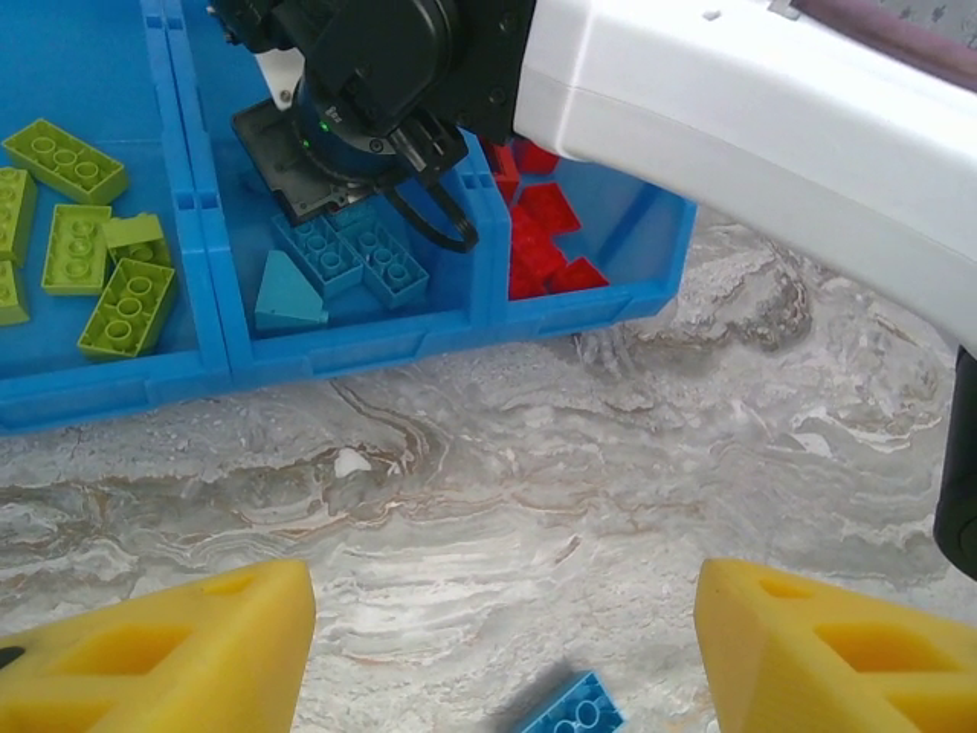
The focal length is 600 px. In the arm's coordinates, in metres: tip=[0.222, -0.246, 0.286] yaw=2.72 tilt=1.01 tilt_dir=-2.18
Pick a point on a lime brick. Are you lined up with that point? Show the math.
Lime brick: at (66, 164)
Spot straight below the gripper: (356, 684)
Error right in the image ≈ -0.223 m
Error up in the image ≈ 0.289 m
Image right, in the arm's axes = (cos(yaw), sin(yaw)) = (cos(2.72), sin(2.72)) = (-0.912, 0.409)
Image up, in the arm's axes = (-sin(yaw), cos(yaw)) = (-0.409, -0.912)
Move = error right · image right + error up · image up = -0.223 · (-0.912, 0.409) + 0.289 · (-0.409, -0.912) = (0.085, -0.355) m
Goal = tip + move = (0.222, -0.246) + (0.085, -0.355) = (0.307, -0.601) m
Distance to move = √(0.085² + (-0.355)²) = 0.365 m
Lined up (within 0.02 m)? 0.365 ≥ 0.02, so no
